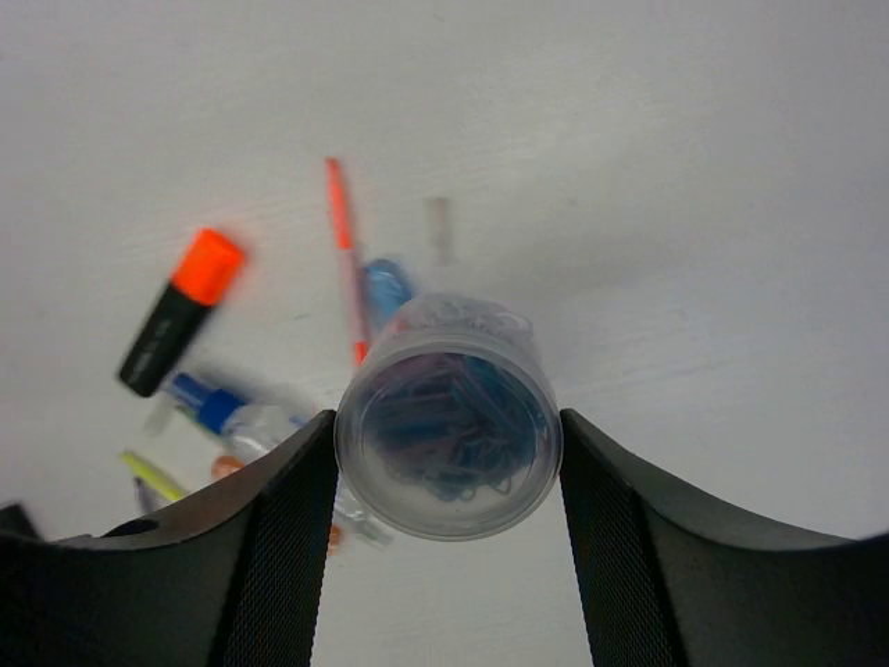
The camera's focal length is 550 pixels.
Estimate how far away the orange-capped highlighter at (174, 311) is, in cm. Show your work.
True span: about 2.5 cm
Opposite edges: (157, 300), (199, 326)
Span in pixels = sqrt((199 - 157)^2 + (326 - 300)^2) = 49 px
Depth = focal length * true span / span in pixels = 550 * 2.5 / 49 = 28.1 cm
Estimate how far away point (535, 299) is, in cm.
27.7
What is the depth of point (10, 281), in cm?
31.4
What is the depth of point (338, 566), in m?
0.327
